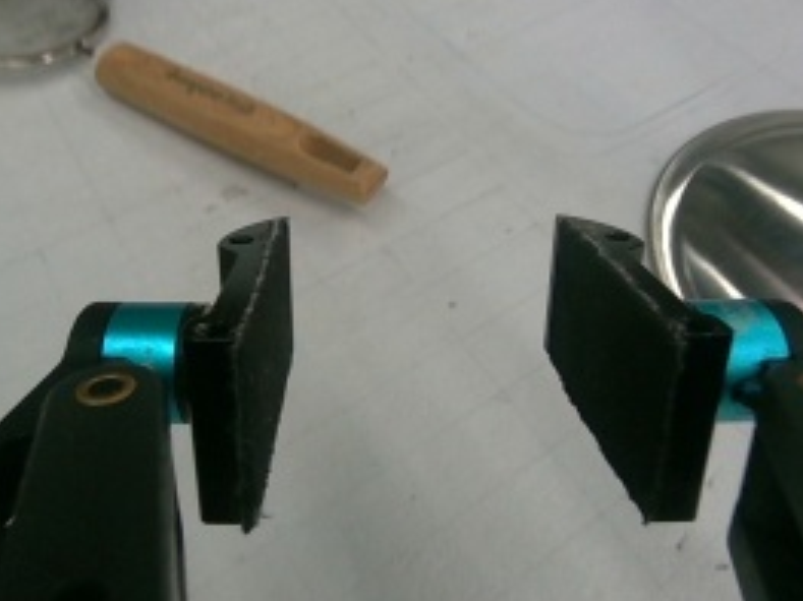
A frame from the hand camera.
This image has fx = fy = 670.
<question>the wooden handle at (209, 108), width
I need it in cm.</question>
<answer>I'd say 1.9 centimetres.</answer>
<question>So how far away from us is the wooden handle at (209, 108) in this picture, in cm?</question>
<answer>It's 22.6 centimetres away.</answer>
